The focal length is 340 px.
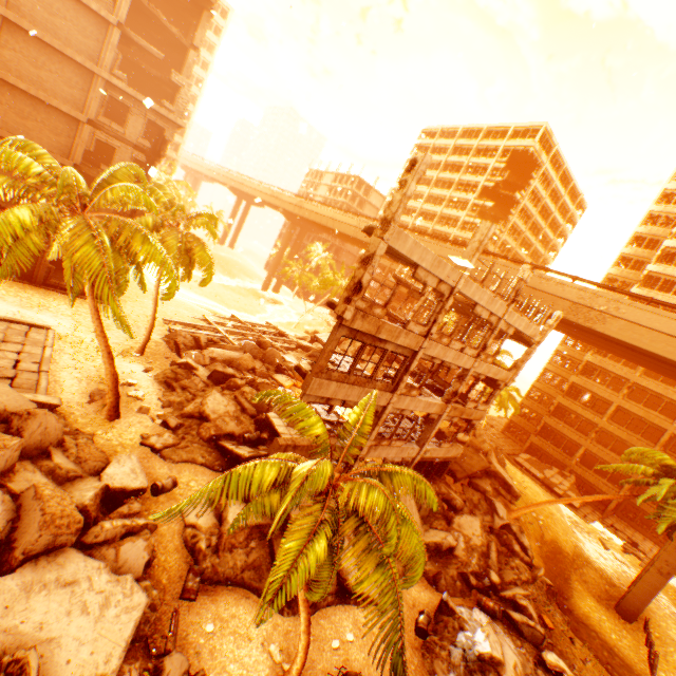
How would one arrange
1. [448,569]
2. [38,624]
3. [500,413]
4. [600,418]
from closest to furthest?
[38,624] → [448,569] → [600,418] → [500,413]

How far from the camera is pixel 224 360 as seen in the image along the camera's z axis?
26562mm

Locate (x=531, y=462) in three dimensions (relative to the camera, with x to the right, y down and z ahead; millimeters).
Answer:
(23027, 14745, 40156)

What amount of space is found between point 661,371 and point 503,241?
104ft

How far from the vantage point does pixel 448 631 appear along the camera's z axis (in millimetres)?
13531

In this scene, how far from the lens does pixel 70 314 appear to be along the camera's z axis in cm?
2402

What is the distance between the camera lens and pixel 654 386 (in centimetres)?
3603

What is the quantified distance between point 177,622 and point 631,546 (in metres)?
42.1

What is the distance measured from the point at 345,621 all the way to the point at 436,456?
11.2 meters

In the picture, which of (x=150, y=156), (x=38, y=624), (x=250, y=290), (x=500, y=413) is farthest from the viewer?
(x=250, y=290)

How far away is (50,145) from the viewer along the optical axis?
22.5 metres

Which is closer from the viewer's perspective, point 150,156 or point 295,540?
point 295,540

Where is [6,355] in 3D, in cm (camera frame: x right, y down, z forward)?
(-1597, 84, 1630)

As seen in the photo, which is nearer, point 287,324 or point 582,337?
point 582,337

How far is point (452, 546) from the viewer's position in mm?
17719

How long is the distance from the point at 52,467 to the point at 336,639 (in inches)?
442

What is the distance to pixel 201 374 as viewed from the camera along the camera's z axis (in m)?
21.8

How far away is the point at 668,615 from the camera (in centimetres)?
2586

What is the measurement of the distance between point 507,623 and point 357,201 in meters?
78.9

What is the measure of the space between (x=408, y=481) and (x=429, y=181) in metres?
69.3

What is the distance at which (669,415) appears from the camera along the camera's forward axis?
149 ft

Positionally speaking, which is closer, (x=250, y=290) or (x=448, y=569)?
(x=448, y=569)

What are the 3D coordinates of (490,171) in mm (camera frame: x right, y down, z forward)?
(24356, -26547, 53938)
